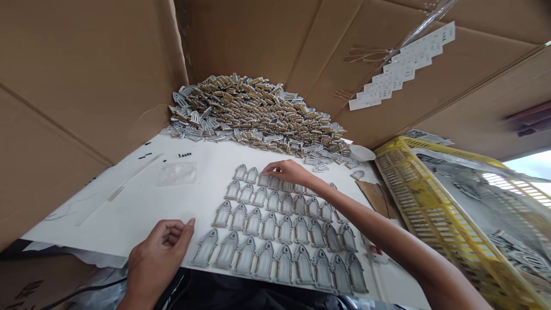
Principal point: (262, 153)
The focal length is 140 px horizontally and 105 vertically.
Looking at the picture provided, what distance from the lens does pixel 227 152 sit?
0.497 metres

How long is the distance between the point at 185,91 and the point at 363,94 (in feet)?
2.068

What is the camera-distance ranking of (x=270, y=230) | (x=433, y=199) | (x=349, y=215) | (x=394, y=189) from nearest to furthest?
(x=349, y=215)
(x=270, y=230)
(x=433, y=199)
(x=394, y=189)

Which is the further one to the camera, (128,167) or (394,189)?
(394,189)

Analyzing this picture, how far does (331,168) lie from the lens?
21.67 inches

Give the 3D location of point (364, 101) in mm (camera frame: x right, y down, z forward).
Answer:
(347, -235, 461)

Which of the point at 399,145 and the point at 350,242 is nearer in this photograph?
the point at 350,242

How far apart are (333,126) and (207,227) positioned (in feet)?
1.851

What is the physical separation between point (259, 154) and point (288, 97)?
0.292 meters

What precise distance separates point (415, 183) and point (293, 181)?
404 mm

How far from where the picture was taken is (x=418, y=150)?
0.485 metres

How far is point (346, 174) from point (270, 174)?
337 millimetres

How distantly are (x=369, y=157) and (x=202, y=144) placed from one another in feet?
2.311

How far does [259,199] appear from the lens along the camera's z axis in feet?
1.245

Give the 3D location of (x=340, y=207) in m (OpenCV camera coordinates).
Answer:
(0.168, 0.154, 0.293)

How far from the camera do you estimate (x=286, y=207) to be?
377 millimetres

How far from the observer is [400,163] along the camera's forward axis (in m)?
0.488

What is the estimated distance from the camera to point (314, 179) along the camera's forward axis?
1.094 ft

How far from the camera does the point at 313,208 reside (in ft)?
1.283

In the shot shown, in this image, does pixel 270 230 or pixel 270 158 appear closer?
pixel 270 230

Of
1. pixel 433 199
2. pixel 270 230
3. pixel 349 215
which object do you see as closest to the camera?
pixel 349 215

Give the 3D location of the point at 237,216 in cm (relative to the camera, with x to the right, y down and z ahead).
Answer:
(-6.2, 20.5, 33.4)

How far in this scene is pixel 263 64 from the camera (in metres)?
1.472
